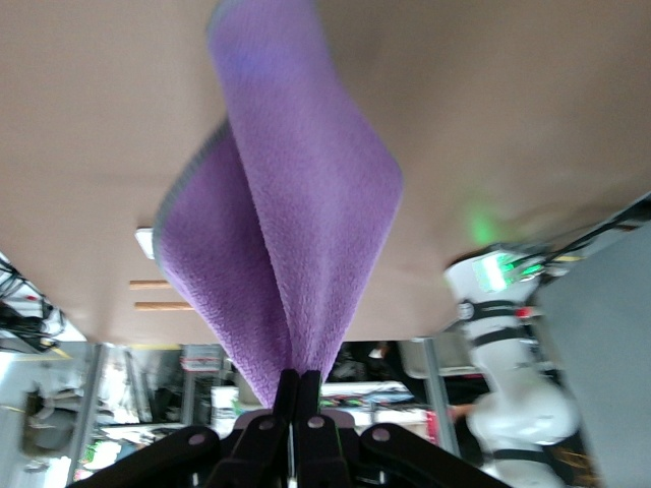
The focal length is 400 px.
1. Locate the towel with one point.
(290, 234)
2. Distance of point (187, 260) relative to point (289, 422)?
Roughly 9.8 centimetres in a straight line.
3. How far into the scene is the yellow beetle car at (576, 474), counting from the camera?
I don't see any yellow beetle car in this image.
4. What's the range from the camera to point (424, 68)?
46.8 centimetres, roughly.
